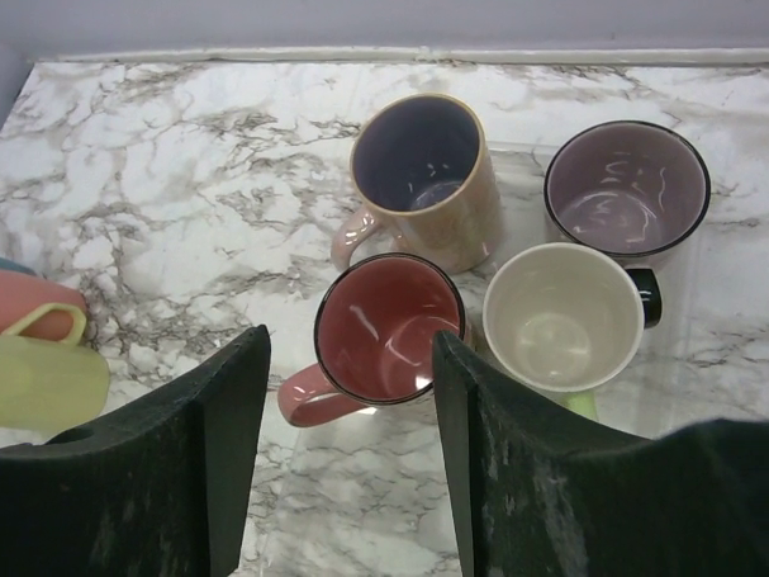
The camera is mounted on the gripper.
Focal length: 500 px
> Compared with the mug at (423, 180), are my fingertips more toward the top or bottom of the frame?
bottom
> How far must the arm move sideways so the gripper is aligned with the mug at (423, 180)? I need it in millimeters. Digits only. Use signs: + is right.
+46
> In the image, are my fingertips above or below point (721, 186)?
below
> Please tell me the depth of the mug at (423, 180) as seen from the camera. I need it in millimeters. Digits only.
350
